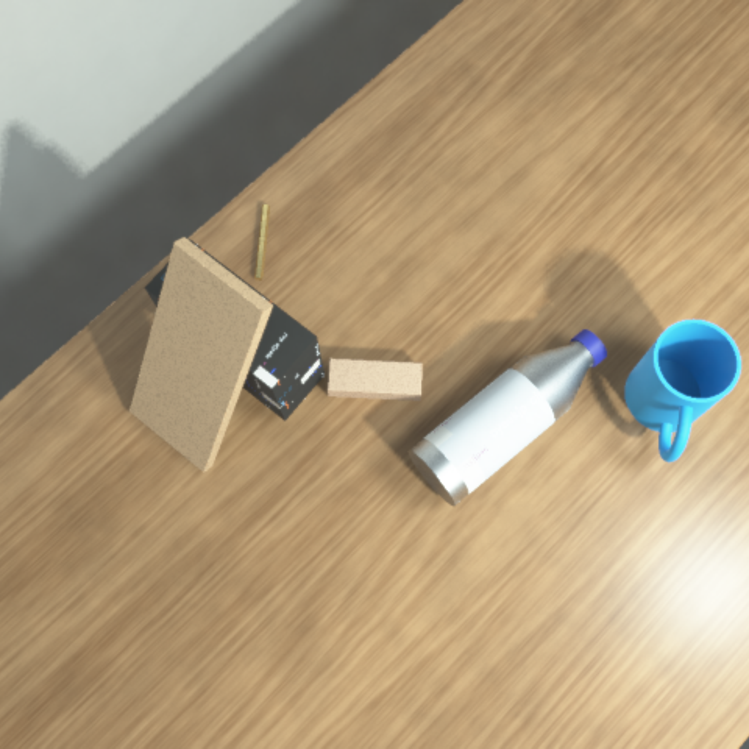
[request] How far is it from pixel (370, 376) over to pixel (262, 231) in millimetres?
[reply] 170 millimeters
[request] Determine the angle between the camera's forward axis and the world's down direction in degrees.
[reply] 17 degrees
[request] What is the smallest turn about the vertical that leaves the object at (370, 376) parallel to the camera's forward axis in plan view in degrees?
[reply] 84 degrees
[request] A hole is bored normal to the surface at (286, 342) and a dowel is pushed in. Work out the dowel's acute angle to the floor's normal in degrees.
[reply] 0 degrees
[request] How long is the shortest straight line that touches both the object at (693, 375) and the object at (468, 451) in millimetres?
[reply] 26 millimeters
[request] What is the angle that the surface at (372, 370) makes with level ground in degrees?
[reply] 0 degrees
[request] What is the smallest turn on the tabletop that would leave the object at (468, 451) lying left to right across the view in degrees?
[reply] 39 degrees
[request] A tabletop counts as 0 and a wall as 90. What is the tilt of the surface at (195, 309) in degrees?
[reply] 57 degrees
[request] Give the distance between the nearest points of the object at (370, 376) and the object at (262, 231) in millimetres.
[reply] 99 millimeters
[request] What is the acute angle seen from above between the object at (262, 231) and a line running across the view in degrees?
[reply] 87 degrees
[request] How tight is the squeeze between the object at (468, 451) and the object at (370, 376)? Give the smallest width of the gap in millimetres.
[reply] 32 millimeters
